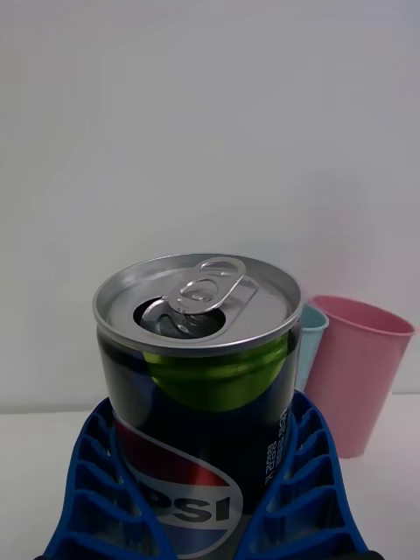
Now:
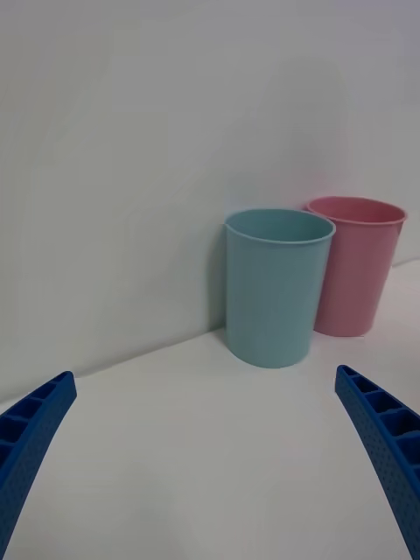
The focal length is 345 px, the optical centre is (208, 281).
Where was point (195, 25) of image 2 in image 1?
[228, 109]
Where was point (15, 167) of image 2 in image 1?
[28, 187]
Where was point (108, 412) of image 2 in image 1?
[31, 459]
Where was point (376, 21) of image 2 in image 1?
[408, 144]
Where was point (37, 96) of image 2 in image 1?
[67, 133]
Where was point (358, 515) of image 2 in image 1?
out of view
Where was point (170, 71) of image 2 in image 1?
[195, 140]
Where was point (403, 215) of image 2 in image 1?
[411, 330]
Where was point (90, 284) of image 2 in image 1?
[65, 317]
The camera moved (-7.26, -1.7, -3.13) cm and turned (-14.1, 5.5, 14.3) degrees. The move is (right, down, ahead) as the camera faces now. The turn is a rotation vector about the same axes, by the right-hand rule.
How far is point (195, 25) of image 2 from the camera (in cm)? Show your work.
Match in image 1: (228, 109)
Lens distortion: small
Corrected for the turn = (228, 109) rotated by (14.1, -5.5, -14.3) degrees = (133, -10)
Disparity in x = 133 - 195 = -62 px
Pixels from centre = 133 - 208 = -75 px
Depth = (focal length * move right - pixels from centre * move ahead) / disparity = (345 * (-7.26) - (-75) * (-3.13)) / (-62) = (-2504.7 - 234.75) / (-62) = -2739.45 / (-62) = 44.2 cm
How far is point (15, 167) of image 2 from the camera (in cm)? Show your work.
Match in image 1: (28, 187)
Lens distortion: small
Corrected for the turn = (28, 187) rotated by (14.1, -5.5, -14.3) degrees = (-68, 141)
Disparity in x = -68 - 15 = -83 px
Pixels from centre = -68 - 208 = -276 px
Depth = (focal length * move right - pixels from centre * move ahead) / disparity = (345 * (-7.26) - (-276) * (-3.13)) / (-83) = (-2504.7 - 863.88) / (-83) = -3368.58 / (-83) = 40.6 cm
